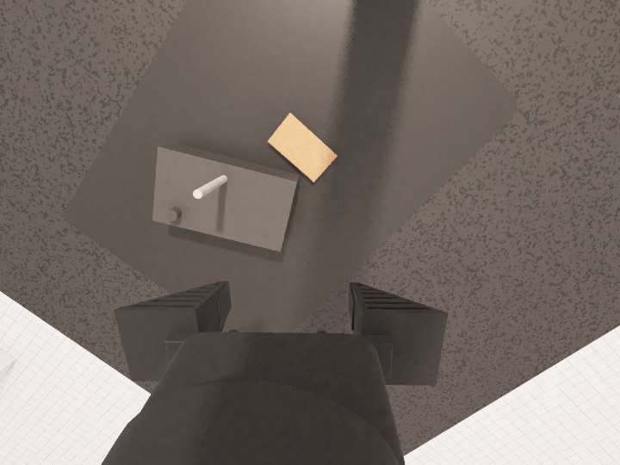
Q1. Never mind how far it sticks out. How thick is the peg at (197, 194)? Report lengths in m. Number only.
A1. 0.007

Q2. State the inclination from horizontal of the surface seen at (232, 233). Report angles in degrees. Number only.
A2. 0

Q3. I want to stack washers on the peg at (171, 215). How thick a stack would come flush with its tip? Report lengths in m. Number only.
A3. 0.010

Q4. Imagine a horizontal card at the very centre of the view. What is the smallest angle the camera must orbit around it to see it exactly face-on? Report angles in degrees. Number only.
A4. 20

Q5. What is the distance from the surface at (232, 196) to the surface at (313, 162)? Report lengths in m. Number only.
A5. 0.084

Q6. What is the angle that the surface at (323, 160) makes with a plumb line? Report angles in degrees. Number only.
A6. 90

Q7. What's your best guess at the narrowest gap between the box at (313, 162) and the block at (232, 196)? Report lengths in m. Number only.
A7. 0.005

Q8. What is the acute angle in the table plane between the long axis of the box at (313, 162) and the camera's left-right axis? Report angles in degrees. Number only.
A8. 41

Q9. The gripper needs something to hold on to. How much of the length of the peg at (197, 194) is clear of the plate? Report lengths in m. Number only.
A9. 0.062

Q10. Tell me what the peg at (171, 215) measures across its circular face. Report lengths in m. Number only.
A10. 0.011

